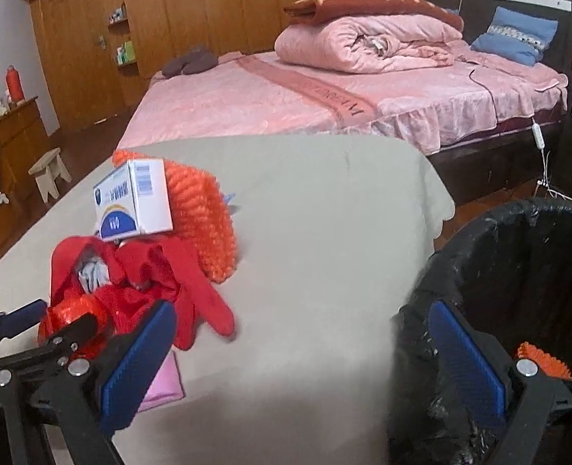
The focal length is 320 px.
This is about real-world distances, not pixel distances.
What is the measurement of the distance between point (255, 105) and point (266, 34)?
2605 millimetres

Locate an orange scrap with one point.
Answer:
[543, 359]

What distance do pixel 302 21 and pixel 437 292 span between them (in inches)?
50.20

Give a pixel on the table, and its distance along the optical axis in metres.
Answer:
[302, 214], 0.325 metres

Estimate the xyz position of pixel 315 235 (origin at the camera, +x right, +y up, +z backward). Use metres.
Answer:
(0.028, -0.003, -0.296)

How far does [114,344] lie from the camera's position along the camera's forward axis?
80 mm

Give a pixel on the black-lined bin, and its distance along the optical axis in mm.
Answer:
(558,265), 239 mm

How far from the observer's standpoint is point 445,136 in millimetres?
880

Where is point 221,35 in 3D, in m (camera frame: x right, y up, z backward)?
(-0.685, 1.989, -2.691)

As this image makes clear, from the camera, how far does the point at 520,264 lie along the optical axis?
0.24 m

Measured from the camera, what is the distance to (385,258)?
0.26 m

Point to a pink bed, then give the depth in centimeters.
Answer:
[328,101], 81.9 centimeters

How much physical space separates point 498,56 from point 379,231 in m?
1.55

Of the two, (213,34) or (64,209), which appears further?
(213,34)

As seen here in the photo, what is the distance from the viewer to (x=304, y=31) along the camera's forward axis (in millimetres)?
1093

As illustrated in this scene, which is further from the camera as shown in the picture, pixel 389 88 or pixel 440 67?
pixel 440 67

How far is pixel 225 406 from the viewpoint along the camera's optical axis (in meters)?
0.18

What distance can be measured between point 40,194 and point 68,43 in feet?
7.14

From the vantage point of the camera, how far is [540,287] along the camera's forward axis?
0.25 m

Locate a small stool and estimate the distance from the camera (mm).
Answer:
(51, 173), 1683 mm

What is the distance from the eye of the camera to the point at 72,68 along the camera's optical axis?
2.69m
